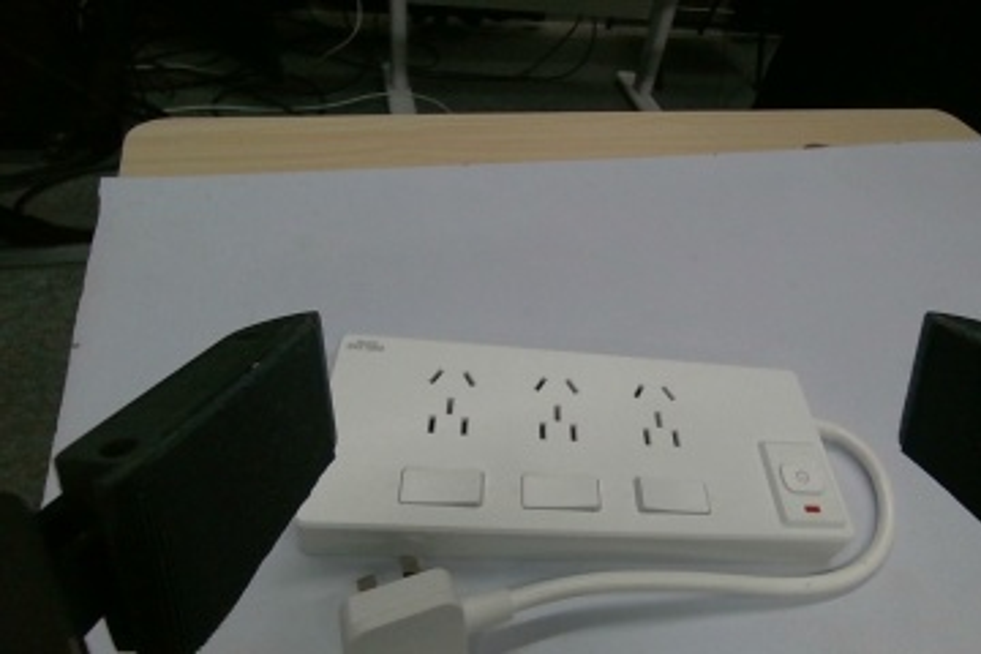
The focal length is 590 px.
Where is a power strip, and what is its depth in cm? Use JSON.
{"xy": [573, 450], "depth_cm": 23.6}
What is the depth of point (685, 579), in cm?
21.9
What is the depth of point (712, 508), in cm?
23.0
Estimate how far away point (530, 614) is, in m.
0.215
